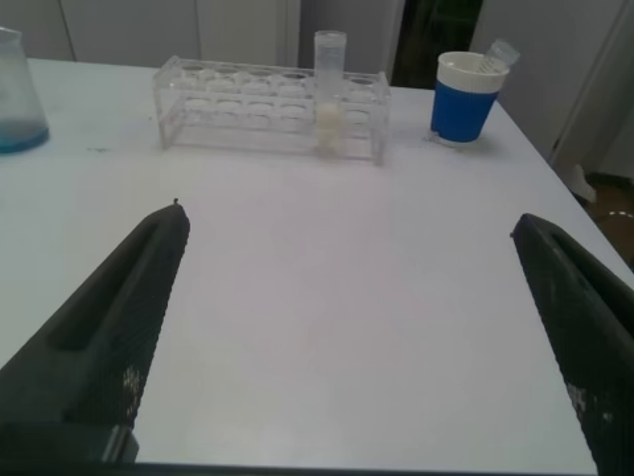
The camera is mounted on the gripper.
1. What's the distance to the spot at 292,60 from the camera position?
108.3 cm.
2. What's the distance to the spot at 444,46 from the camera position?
246.1 cm.
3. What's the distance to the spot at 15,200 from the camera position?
37.1 cm.
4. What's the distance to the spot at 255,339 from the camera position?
27.4 cm.
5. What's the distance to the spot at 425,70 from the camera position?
266.5 cm.
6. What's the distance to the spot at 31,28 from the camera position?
124.7 cm.
